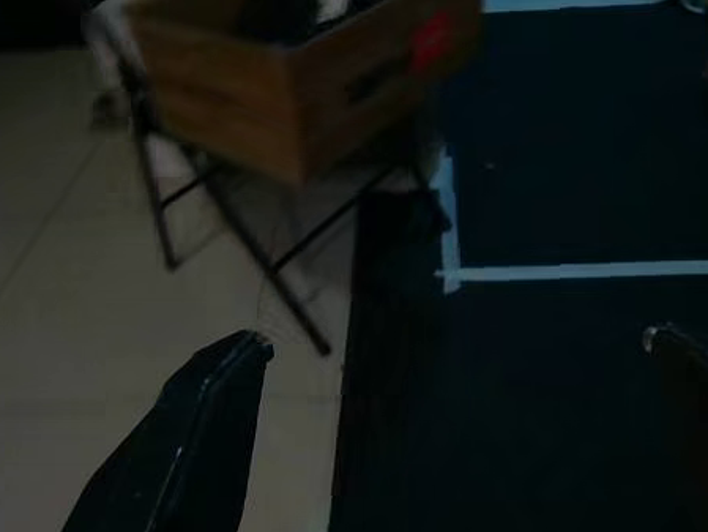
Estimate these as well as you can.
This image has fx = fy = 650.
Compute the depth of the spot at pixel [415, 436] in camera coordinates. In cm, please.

101.6

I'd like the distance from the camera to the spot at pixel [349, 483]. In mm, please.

979

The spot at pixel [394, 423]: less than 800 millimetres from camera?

Nope.

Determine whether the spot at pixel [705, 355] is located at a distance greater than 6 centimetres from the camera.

Yep.

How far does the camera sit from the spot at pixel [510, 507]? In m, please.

0.905

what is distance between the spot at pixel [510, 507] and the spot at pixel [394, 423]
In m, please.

0.225

